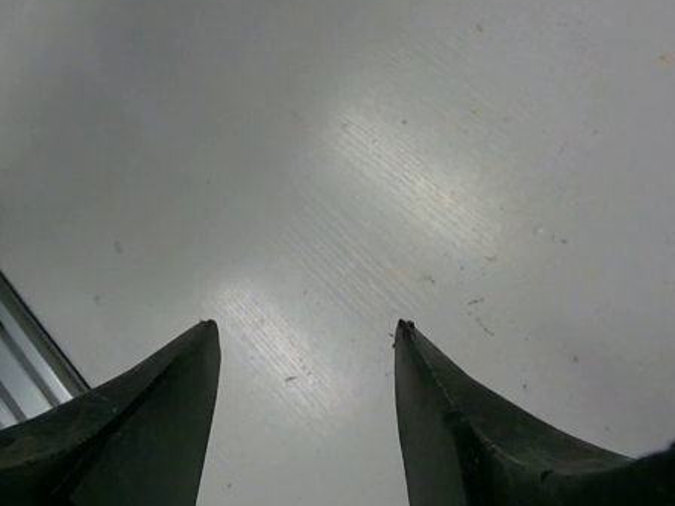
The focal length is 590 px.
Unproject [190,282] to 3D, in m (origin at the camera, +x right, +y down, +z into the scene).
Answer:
(-0.102, 0.020, 0.409)

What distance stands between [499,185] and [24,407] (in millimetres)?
370

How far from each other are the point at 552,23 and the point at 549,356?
0.667 feet

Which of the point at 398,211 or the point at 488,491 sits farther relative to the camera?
the point at 398,211

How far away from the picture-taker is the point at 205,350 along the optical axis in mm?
134

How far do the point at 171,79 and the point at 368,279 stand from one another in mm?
218

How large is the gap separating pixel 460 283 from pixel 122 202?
25.3 centimetres

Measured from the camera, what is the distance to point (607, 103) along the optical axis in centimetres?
35.1

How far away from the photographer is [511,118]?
365mm

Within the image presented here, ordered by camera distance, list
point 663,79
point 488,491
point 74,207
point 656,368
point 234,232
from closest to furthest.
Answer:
point 488,491 < point 656,368 < point 663,79 < point 234,232 < point 74,207

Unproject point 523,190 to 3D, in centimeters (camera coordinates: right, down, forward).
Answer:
(11.1, -3.7, 35.5)

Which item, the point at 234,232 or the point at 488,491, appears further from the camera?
the point at 234,232

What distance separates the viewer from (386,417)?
0.355 meters

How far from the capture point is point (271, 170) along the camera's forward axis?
40.6 centimetres

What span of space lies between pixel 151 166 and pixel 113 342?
0.131m

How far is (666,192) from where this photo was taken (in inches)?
13.12

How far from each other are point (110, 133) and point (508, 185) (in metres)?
0.296

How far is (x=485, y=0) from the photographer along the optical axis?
0.383 metres

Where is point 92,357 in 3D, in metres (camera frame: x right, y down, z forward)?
(-0.177, 0.076, 0.421)

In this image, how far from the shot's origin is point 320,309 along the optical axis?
0.379 metres

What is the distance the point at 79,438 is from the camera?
0.250 ft

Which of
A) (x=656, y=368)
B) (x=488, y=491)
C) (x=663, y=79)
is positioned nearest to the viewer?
(x=488, y=491)

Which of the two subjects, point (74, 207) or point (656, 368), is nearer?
point (656, 368)
